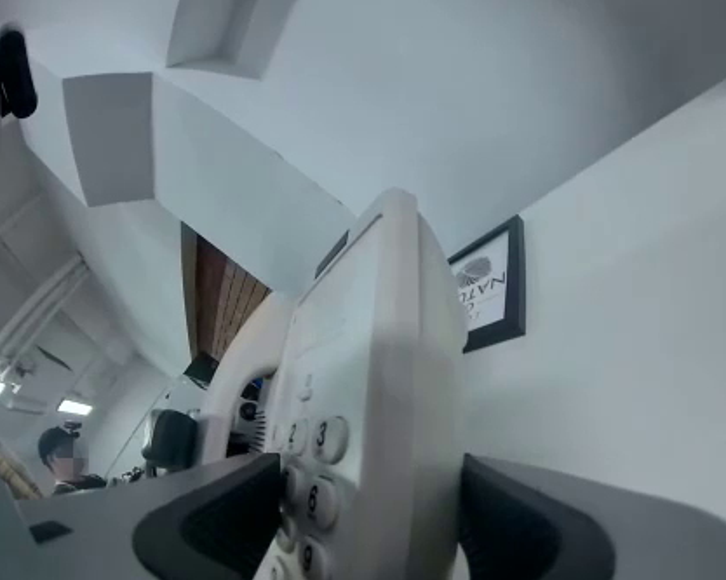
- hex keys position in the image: can't see any hex keys
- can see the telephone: true
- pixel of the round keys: 314,495
